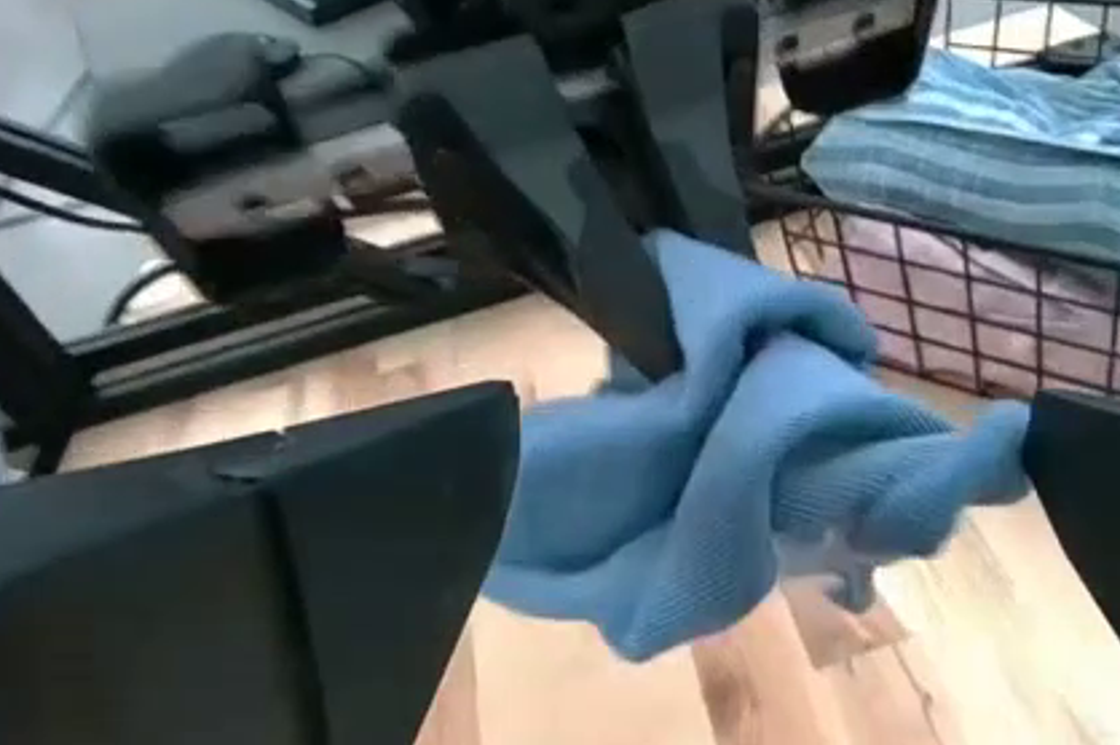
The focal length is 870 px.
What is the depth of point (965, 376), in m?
0.42
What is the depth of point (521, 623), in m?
0.37
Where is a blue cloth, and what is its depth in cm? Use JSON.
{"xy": [743, 472], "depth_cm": 11.5}
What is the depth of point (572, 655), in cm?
35.5
